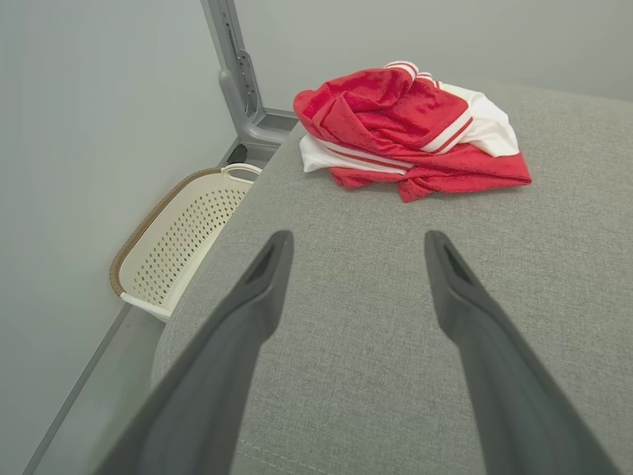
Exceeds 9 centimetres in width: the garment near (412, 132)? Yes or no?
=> yes
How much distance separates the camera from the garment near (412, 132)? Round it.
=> 30 centimetres
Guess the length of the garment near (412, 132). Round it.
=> 21 centimetres
